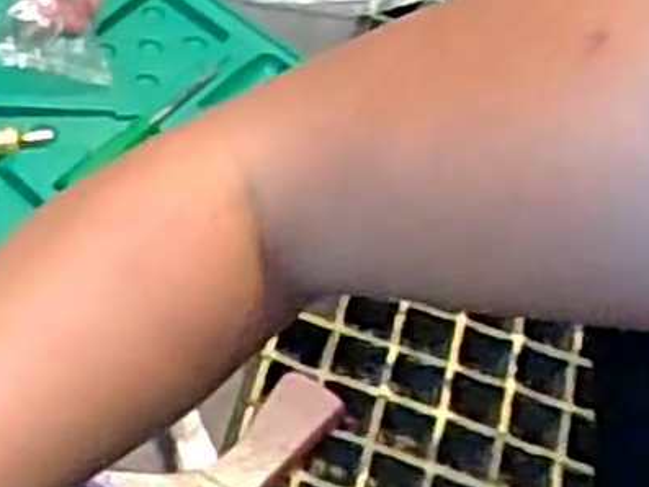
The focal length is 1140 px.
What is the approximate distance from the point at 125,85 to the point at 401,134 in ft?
1.776

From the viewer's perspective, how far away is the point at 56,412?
1.165 ft

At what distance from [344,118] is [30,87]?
0.515 metres

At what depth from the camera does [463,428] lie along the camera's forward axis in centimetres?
76.2

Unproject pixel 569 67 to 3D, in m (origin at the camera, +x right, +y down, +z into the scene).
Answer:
(0.058, -0.043, 0.306)

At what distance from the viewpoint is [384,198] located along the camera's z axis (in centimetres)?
33.9

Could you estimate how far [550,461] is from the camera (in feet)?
2.501

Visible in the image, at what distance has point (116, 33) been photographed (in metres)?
0.882

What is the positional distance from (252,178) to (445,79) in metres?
0.062

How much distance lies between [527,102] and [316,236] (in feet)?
0.242

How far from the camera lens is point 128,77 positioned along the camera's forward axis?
853 millimetres

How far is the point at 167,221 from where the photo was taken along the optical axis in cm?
35.4

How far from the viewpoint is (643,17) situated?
0.298m

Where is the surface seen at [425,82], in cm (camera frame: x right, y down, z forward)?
(2.6, -4.5, 33.6)

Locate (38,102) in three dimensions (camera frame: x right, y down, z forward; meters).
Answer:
(-0.206, -0.104, 0.809)

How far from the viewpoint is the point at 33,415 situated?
0.353 m
